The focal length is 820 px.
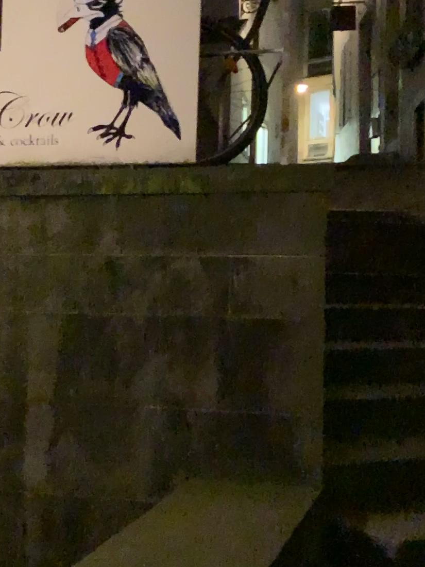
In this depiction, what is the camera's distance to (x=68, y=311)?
10.5ft

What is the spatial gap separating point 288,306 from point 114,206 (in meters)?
0.78

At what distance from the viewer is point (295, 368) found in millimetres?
3053

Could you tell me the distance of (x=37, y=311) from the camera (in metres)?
3.22

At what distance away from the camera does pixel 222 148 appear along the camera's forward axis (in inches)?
130

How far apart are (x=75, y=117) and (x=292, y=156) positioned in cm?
88

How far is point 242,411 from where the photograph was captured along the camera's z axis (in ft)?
10.1

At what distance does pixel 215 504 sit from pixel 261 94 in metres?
1.60

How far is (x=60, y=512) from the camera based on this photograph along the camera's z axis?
3.21m

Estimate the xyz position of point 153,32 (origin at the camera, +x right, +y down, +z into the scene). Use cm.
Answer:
(-23, -99, 323)

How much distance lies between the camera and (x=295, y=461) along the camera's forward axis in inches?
120

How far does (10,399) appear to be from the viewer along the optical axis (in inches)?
128

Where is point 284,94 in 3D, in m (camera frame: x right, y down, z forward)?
(0.28, -0.73, 3.18)

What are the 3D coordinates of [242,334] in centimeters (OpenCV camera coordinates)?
(11, 19, 308)

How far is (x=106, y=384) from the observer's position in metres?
3.18
